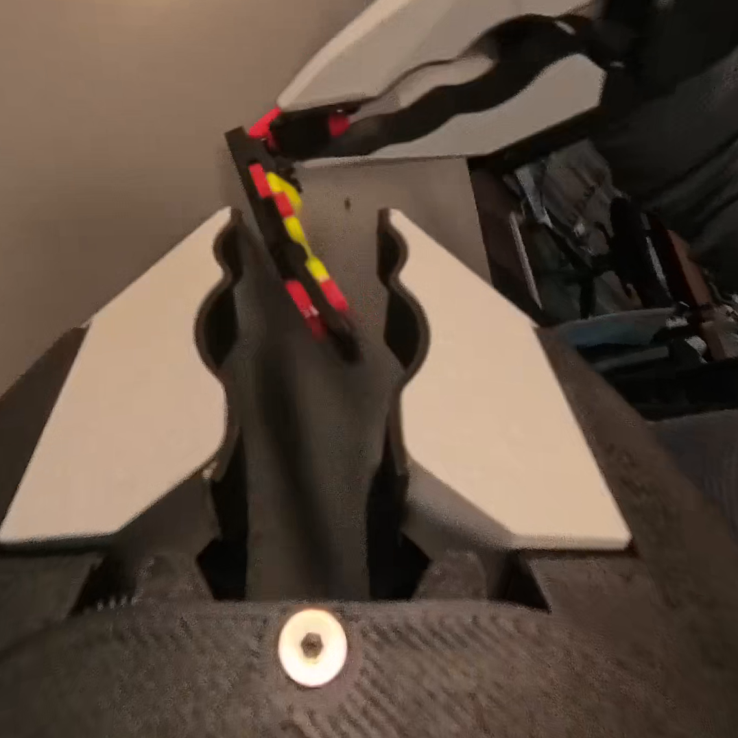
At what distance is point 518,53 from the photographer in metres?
0.162

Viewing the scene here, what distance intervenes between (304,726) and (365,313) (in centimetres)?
17.7

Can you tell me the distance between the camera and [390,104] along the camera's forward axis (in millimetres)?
179

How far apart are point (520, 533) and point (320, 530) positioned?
0.110 meters

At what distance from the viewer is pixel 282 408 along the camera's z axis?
16.9 centimetres

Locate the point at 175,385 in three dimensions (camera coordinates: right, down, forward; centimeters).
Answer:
(-3.0, 0.2, 8.2)

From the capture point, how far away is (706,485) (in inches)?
12.16

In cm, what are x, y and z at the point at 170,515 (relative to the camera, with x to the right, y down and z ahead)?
(-2.4, 1.7, 6.8)

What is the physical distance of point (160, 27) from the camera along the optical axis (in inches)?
6.35

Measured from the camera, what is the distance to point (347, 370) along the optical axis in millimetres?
201

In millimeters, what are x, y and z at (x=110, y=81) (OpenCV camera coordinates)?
(-75, -83, 140)

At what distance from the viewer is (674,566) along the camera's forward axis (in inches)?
2.72

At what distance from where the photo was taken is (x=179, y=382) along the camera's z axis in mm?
82

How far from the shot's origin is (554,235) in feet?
9.790
